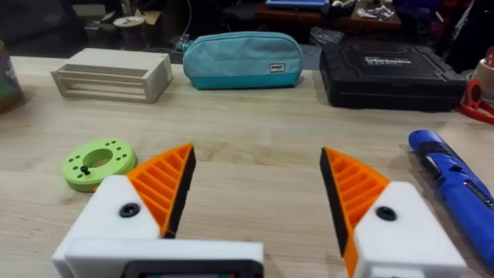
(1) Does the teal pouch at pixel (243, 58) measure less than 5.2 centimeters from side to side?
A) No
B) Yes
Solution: A
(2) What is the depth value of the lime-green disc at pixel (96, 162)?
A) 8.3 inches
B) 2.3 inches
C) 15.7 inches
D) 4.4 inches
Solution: C
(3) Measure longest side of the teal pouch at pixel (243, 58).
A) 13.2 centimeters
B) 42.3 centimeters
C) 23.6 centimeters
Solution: C
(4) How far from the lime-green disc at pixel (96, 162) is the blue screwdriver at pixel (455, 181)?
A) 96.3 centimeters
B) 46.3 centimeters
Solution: B
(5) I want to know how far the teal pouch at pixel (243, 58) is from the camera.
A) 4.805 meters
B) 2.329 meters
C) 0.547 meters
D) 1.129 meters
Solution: C
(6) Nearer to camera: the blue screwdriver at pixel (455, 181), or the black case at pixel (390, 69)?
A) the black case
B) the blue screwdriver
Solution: B
